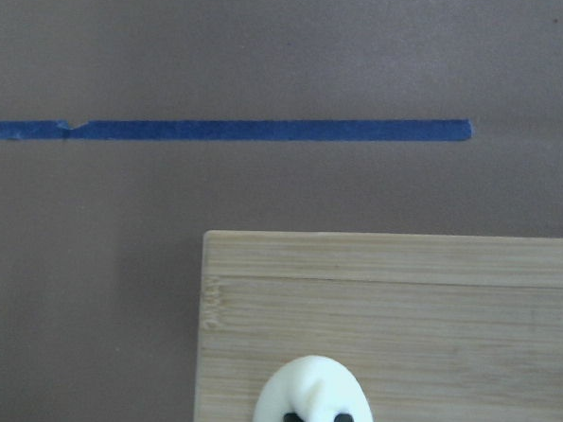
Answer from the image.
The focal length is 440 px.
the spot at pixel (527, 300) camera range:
0.175 meters.
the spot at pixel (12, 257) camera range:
0.218 meters.
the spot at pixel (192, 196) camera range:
0.211 meters.
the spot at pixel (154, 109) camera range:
0.217 meters.
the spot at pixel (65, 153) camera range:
0.220 meters.
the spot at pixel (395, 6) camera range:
0.209 meters.
